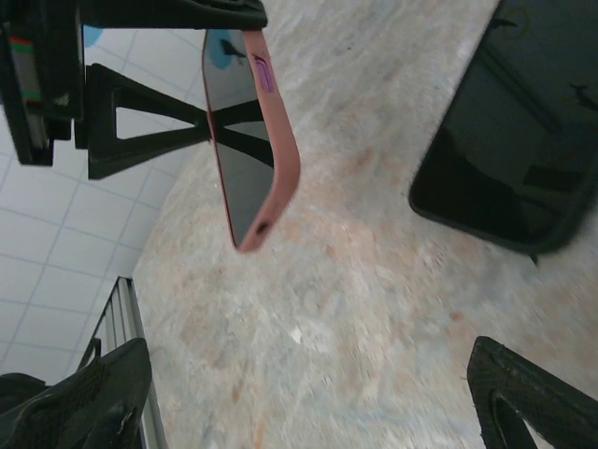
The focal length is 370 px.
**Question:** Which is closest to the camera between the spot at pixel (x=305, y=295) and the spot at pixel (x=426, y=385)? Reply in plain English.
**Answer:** It looks like the spot at pixel (x=426, y=385) is nearer.

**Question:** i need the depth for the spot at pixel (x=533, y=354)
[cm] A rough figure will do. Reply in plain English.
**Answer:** I'd say 13 cm.

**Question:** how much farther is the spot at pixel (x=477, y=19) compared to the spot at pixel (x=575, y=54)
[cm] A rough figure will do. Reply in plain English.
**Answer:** Around 6 cm, I think.

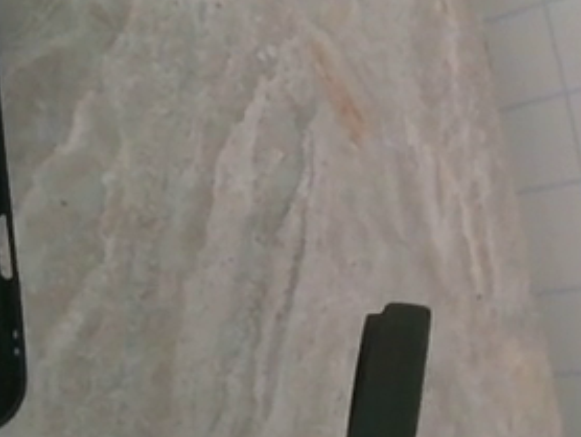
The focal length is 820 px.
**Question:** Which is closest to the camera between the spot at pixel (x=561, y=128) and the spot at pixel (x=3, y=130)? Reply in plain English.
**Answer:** It looks like the spot at pixel (x=3, y=130) is nearer.

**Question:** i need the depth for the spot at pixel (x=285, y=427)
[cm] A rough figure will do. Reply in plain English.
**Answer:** I'd say 34 cm.

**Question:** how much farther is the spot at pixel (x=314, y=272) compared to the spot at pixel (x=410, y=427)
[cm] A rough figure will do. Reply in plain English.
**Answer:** Around 23 cm, I think.

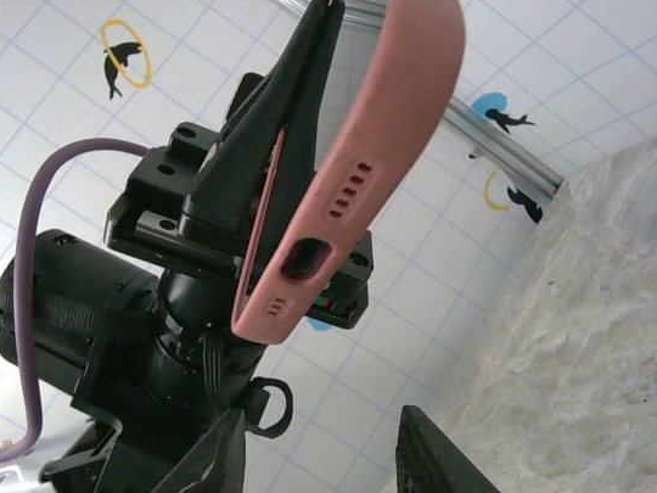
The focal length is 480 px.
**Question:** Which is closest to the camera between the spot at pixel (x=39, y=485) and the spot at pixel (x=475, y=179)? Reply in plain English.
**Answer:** It looks like the spot at pixel (x=39, y=485) is nearer.

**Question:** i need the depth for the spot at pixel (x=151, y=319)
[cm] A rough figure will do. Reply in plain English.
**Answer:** I'd say 22 cm.

